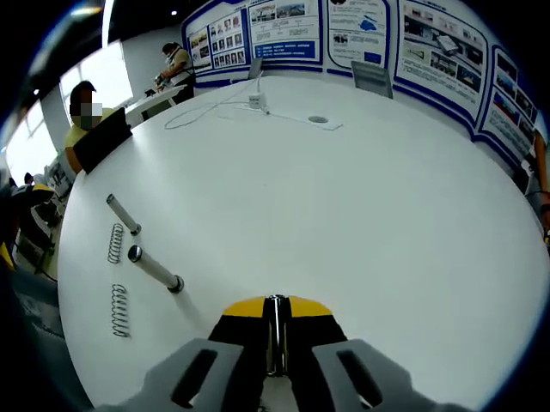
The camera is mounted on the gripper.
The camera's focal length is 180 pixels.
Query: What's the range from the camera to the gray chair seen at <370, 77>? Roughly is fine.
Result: 35 inches
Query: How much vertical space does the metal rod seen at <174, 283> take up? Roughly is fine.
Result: 2 inches
